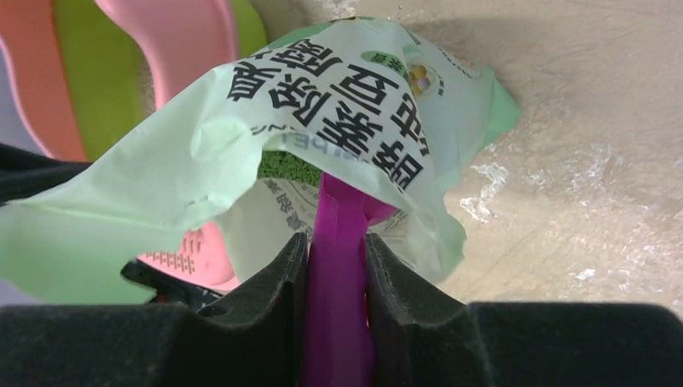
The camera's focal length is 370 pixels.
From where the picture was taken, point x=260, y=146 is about 15 centimeters away.
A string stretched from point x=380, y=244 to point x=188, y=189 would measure 10 centimeters.
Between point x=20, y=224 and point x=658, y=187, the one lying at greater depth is point x=658, y=187.
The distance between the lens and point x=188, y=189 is 17 centimeters.
